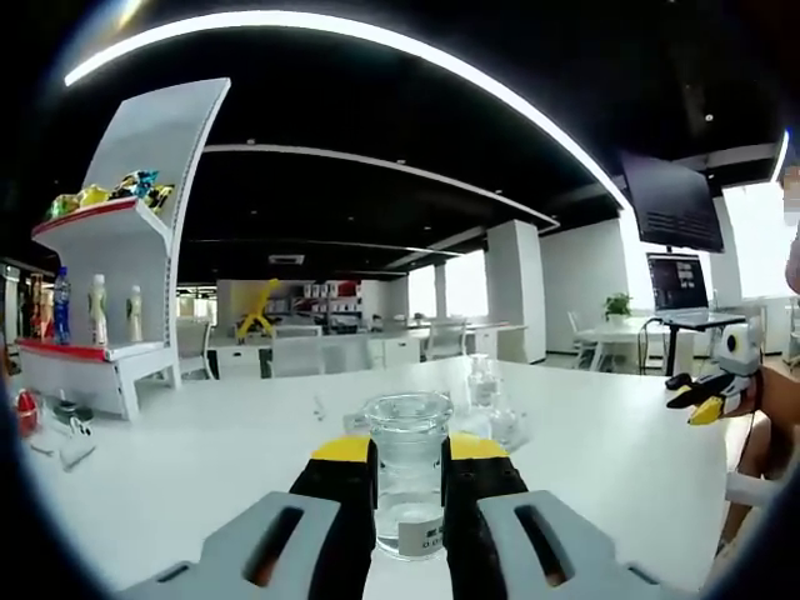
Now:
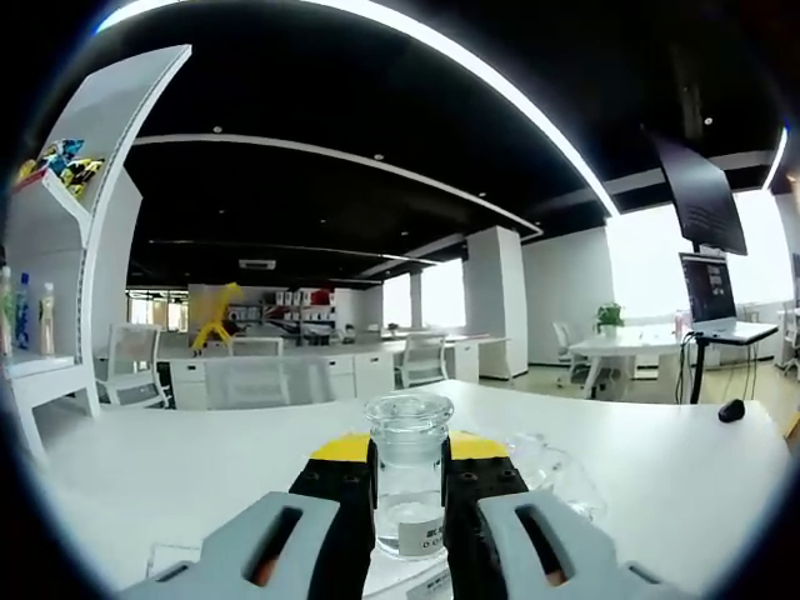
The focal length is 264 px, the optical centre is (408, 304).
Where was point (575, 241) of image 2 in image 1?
[590, 233]
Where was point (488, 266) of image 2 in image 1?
[507, 258]
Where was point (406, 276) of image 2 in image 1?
[431, 268]
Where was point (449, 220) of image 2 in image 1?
[470, 214]
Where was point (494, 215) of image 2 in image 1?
[511, 209]
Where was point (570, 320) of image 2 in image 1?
[584, 309]
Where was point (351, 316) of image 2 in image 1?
[378, 307]
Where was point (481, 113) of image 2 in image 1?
[493, 117]
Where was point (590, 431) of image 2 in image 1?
[557, 385]
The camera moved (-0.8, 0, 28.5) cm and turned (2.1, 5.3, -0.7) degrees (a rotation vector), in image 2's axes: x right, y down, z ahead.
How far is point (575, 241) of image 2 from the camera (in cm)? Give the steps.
In image 1: (590, 233)
Lens distortion: too large to triangulate
Depth by eye ≈ 420.5 cm
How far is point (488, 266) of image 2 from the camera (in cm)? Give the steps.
In image 1: (507, 258)
Lens distortion: small
With the camera's turn undone = (507, 258) rotated by (-2.1, -5.3, 0.7) degrees = (480, 270)
Shift in x = 480 - 488 = -8 px, too small to triangulate
Depth by eye ≈ 436.1 cm
